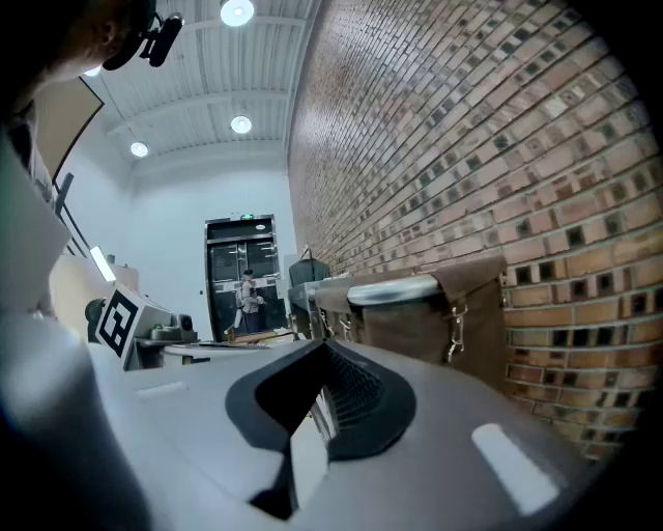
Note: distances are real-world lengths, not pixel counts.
The spot at pixel (286,270) and the spot at pixel (204,185) are 3.8 m apart.
As the crow flies, the spot at pixel (355,189) to the spot at pixel (308,123) is 1.9 m.
Comparing how far the spot at pixel (308,123) and the spot at pixel (205,231) are from the camera, the nearer is the spot at pixel (308,123).
Measured from the camera, the spot at pixel (286,270) is 3.3 m away.
From the viewpoint, the spot at pixel (321,244) is farther than the spot at pixel (355,189) by approximately 1.0 m.
